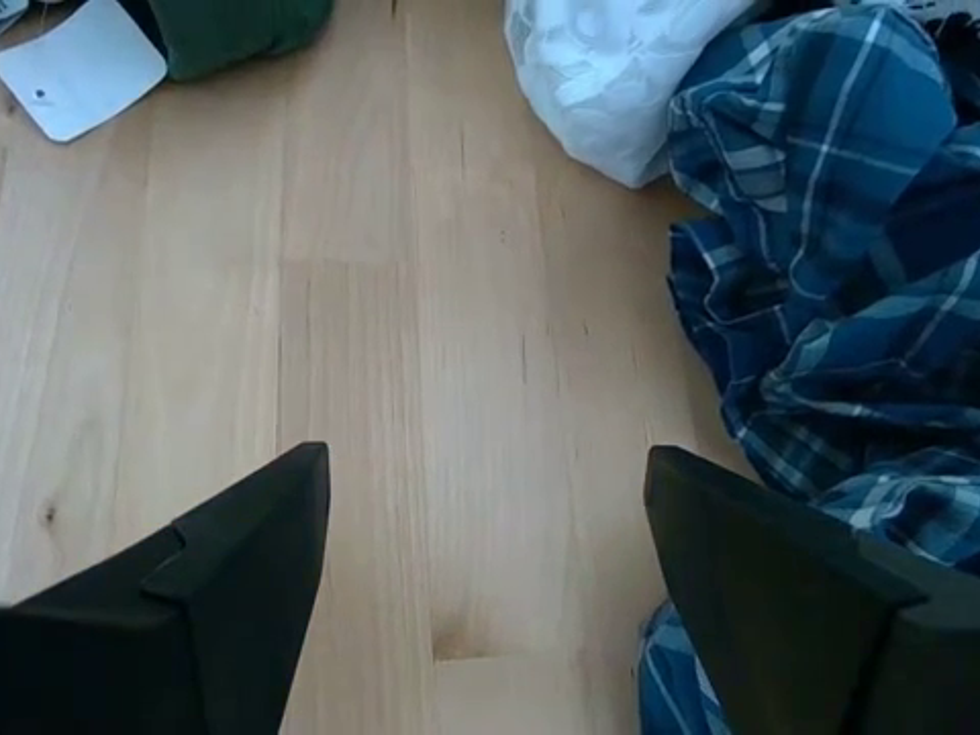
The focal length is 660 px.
Prompt: Across and up/down, how far is the white tag near (86, 70) from where the TCP is pointing? [cm] Roughly is fine.
Response: left: 14 cm, up: 7 cm

Prompt: Would moving the gripper 20 cm in its pointing direction leave it still before the green garment near (217, 31)?
Response: no

Prompt: Please estimate how far the plaid shirt near (878, 152) lies ahead of the gripper tips along its pointing axis. [cm] Roughly is fine.
Response: 8 cm

Prompt: Tell me the along-axis distance from the gripper's tips to the white tag near (86, 70). [cm] Roughly is fine.
Response: 17 cm

Prompt: In gripper terms, how much left/right and up/down until the tool tip points at the plaid shirt near (878, 152)? [cm] Roughly is fine.
Response: right: 10 cm, up: 5 cm

